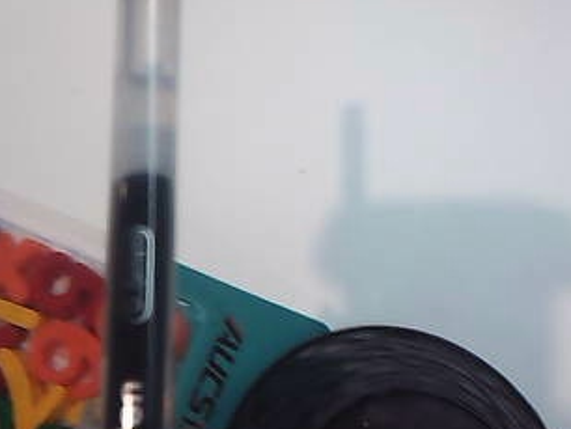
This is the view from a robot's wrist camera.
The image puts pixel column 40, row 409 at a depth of 297 millimetres.
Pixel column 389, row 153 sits 312 millimetres from the camera.
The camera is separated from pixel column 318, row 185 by 315 millimetres.
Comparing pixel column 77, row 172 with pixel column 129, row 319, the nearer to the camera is pixel column 129, row 319.
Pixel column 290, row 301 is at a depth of 304 millimetres.
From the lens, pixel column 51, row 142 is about 342 millimetres away.
